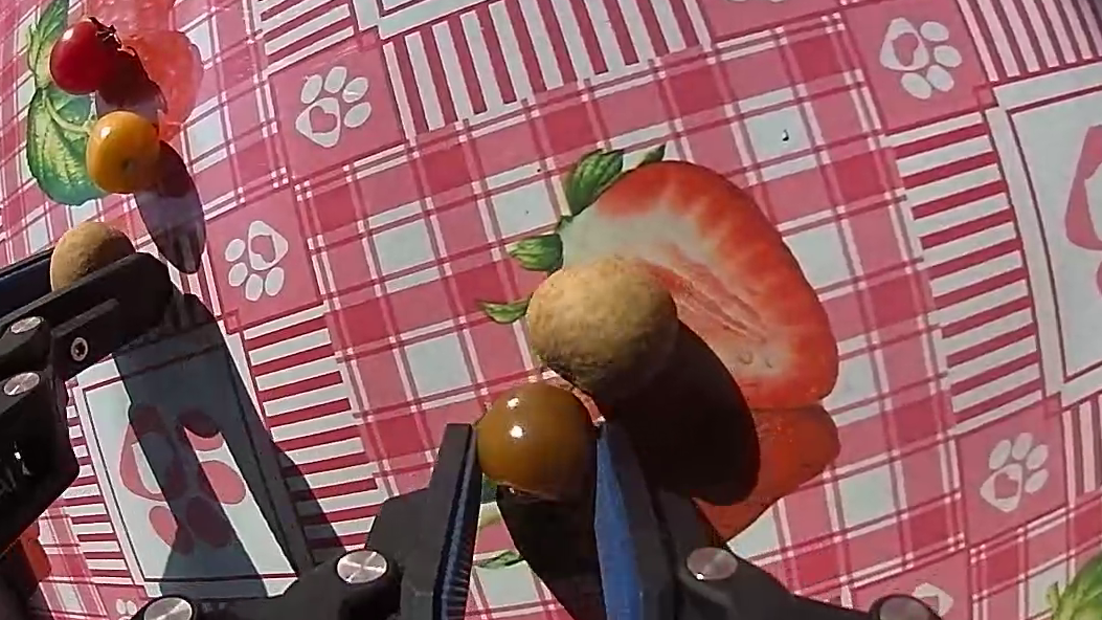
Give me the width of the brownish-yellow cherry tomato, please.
2.0 cm.
